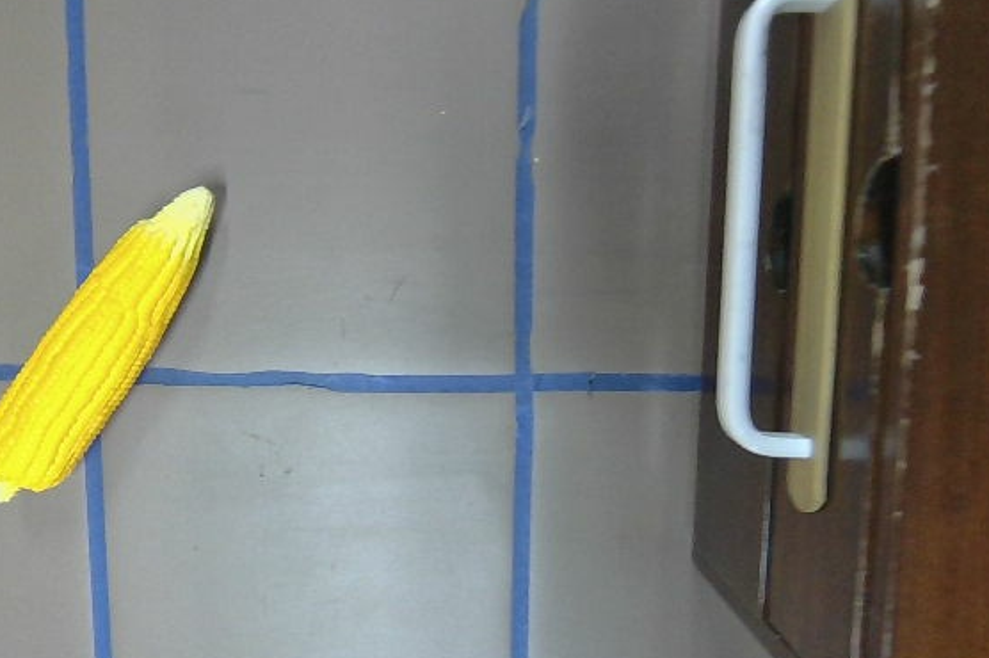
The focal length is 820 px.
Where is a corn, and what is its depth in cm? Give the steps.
Pixel: (98, 345)
Edge pixels: (59, 316), (139, 372)
Size in pixels = √((139 − 59)² + (372 − 316)²) = 98 px
Real size ≈ 4.9 cm
Depth = focal length × real size / size in pixels = 820 × 4.9 / 98 = 41.0 cm
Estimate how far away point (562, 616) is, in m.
0.472
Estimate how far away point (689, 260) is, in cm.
44.2
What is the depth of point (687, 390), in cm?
45.2
